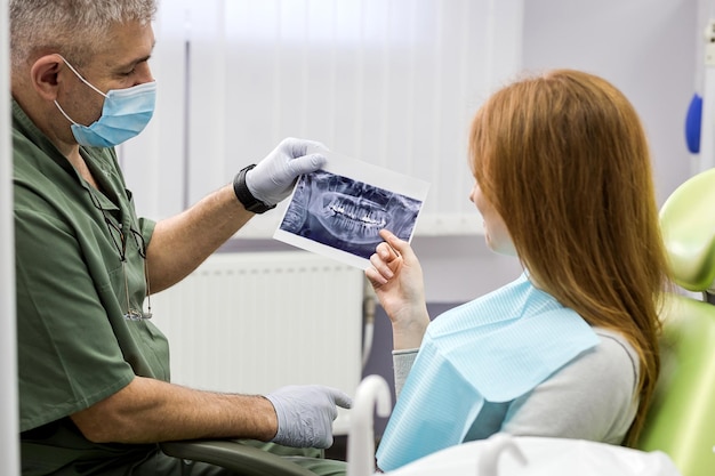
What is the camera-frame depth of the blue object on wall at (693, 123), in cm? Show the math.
Edges: (695, 93), (691, 153)
True span across the line of sight: about 17.8 cm
Span in pixels = sqrt((695 - 691)^2 + (153 - 93)^2) = 60 px
Focal length: about 950 px
Depth = focal length * true span / span in pixels = 950 * 17.8 / 60 = 281.8 cm
